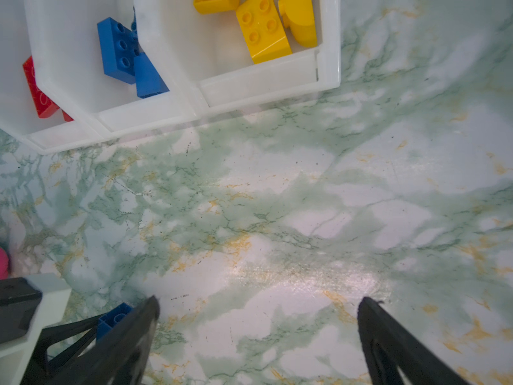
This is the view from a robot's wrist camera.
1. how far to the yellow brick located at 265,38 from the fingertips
184 mm
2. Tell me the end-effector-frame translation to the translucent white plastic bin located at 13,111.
left 276 mm / up 49 mm / forward 200 mm
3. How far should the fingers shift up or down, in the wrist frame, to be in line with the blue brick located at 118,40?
up 113 mm
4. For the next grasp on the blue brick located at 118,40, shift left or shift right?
left
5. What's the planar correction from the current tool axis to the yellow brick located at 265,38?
right 11 mm / up 110 mm
